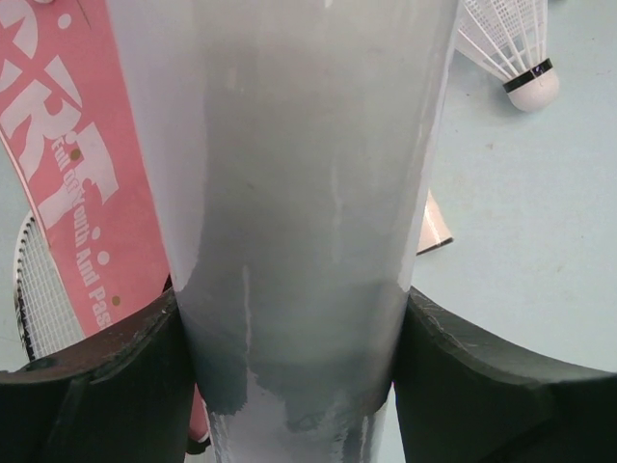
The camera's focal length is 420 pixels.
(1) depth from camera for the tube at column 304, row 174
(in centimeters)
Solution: Approximately 7.0 centimeters.
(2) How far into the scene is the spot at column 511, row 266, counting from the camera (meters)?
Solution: Approximately 0.263 meters.
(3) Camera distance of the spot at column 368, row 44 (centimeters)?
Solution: Approximately 6.1 centimeters.
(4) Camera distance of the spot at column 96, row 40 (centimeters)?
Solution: Approximately 38.3 centimeters.
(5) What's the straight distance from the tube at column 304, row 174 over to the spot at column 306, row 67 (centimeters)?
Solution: Approximately 1.7 centimeters.
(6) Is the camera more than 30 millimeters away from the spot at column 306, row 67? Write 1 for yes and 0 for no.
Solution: 1
